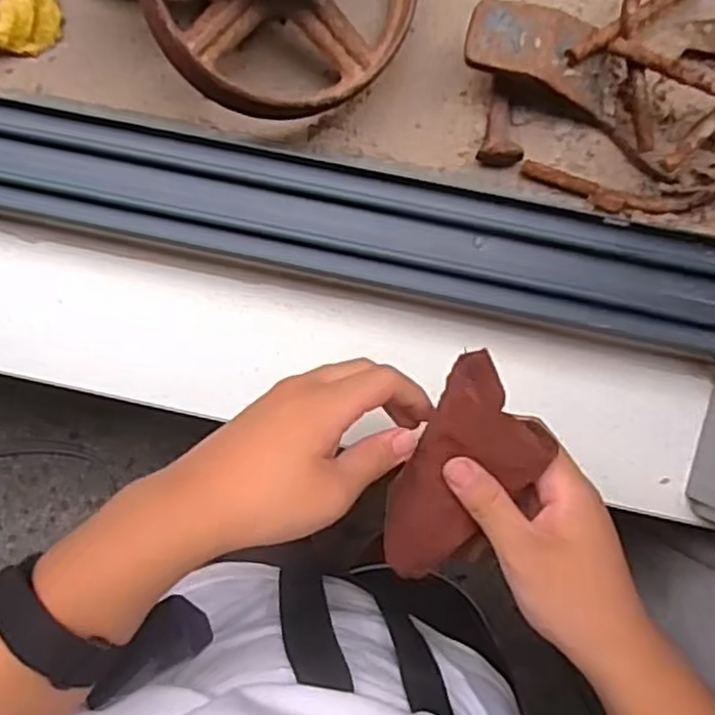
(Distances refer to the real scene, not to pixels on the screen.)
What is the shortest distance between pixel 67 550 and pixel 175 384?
185 mm

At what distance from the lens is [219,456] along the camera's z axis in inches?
13.19

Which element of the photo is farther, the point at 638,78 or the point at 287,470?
the point at 638,78

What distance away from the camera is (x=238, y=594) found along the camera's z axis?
1.715ft

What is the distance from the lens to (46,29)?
1.649 ft

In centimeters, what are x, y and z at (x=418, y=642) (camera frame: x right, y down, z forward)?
(4.0, 19.3, 48.5)

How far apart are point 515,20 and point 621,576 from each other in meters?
0.342

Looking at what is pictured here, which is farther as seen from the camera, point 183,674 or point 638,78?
point 638,78

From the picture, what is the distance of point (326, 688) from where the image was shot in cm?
38.6

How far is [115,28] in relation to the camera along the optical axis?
0.514 m

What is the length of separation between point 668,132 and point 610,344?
15.1cm

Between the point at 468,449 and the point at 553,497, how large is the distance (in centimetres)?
5.1

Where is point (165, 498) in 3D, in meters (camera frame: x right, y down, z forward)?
(-0.089, 0.065, 0.323)

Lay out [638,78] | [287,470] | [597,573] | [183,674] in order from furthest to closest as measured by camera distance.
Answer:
[638,78]
[183,674]
[597,573]
[287,470]

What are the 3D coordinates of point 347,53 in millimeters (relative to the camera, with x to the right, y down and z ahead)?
(-8, -198, 477)

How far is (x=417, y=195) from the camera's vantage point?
1.686 ft

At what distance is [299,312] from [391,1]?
21.7 centimetres

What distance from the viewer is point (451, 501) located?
0.390 meters

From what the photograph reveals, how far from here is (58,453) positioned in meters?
1.385

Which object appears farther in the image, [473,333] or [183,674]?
[473,333]

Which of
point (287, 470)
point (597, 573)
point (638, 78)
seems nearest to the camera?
point (287, 470)

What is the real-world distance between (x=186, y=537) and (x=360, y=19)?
375 millimetres

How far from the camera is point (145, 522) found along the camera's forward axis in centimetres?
31.5
